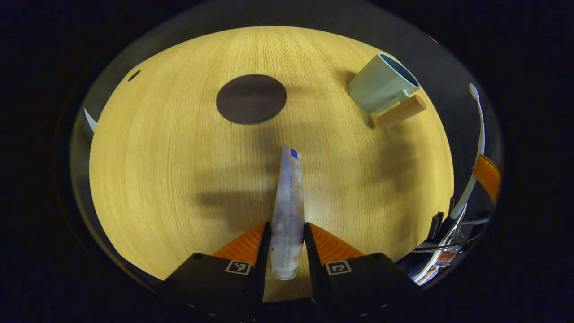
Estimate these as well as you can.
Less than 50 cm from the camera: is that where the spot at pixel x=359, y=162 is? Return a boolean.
true

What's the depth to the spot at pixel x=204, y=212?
17.9 cm

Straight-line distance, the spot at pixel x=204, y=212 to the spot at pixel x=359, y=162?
26.8 cm

